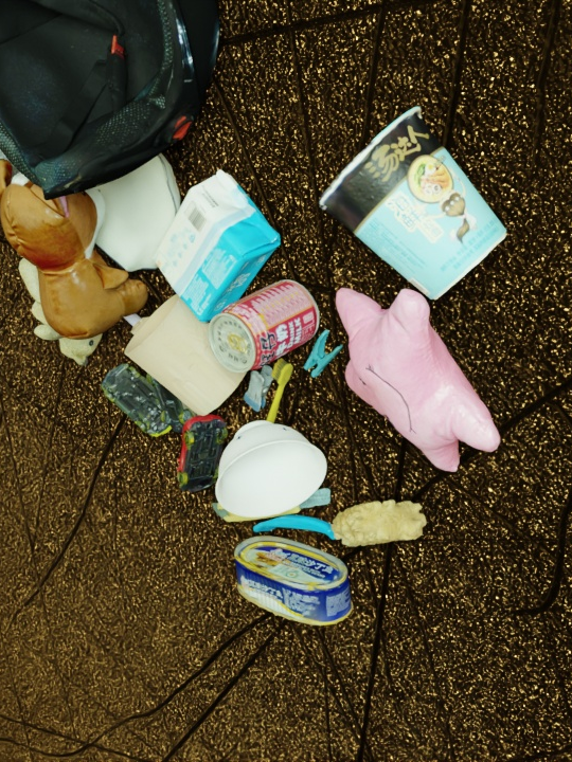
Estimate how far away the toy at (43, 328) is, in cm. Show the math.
Edges: (18, 263), (97, 346)
True span across the line of sight ≈ 13.7 cm
Span in pixels = sqrt((97 - 18)^2 + (346 - 263)^2) = 115 px
Focal length ≈ 970 px
Depth = focal length * true span / span in pixels = 970 * 13.7 / 115 = 115.6 cm
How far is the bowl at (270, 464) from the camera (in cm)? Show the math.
Edges: (217, 470), (327, 470)
True span across the line of sight ≈ 11.5 cm
Span in pixels = 327 - 217 = 110 px
Depth = focal length * true span / span in pixels = 970 * 11.5 / 110 = 101.4 cm
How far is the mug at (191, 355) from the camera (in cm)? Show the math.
Edges: (144, 318), (228, 397)
True span across the line of sight ≈ 12.3 cm
Span in pixels = sqrt((228 - 144)^2 + (397 - 318)^2) = 115 px
Depth = focal length * true span / span in pixels = 970 * 12.3 / 115 = 103.7 cm
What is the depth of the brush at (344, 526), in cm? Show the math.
Edges: (254, 530), (422, 508)
True span across the line of sight ≈ 17.6 cm
Span in pixels = sqrt((422 - 254)^2 + (530 - 508)^2) = 169 px
Depth = focal length * true span / span in pixels = 970 * 17.6 / 169 = 101.0 cm
